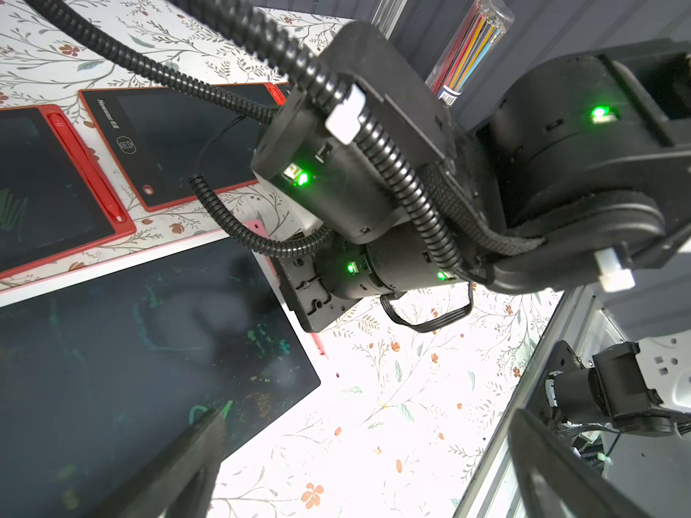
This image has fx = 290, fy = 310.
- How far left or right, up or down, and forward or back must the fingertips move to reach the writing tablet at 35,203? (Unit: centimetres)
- 26.2 cm to the left, 2.0 cm up and 16.2 cm forward in the gripper frame.
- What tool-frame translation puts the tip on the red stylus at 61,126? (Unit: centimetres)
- The move is 27.5 cm to the left, 7.0 cm up and 22.2 cm forward.
